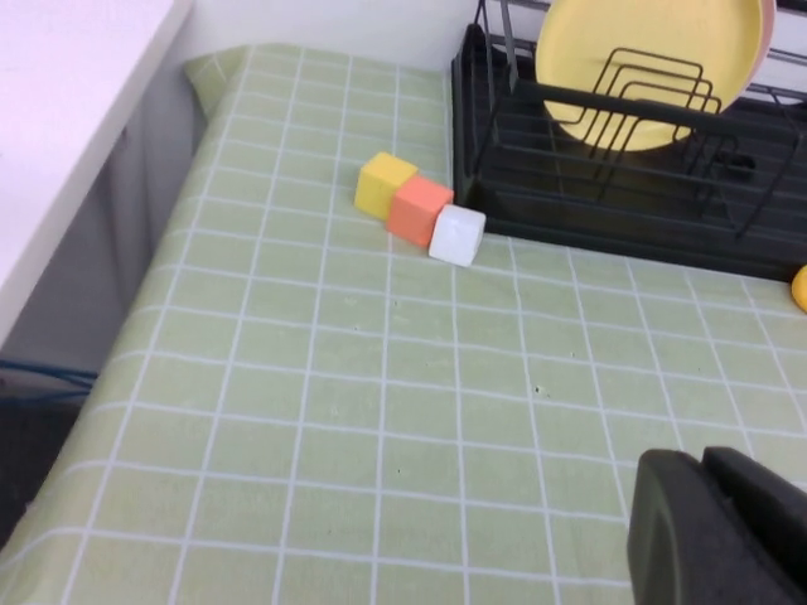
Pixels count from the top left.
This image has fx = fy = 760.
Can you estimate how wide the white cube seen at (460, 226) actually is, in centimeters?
Just about 3.3 cm.
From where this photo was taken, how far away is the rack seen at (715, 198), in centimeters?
About 64.4 cm.
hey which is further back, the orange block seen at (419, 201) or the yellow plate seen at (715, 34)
I think the yellow plate.
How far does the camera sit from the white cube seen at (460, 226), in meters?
Close to 0.548 m.
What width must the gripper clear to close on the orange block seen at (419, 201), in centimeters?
Best guess: 3.6 cm.
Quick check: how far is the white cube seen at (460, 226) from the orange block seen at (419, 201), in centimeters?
3.7 cm or so.
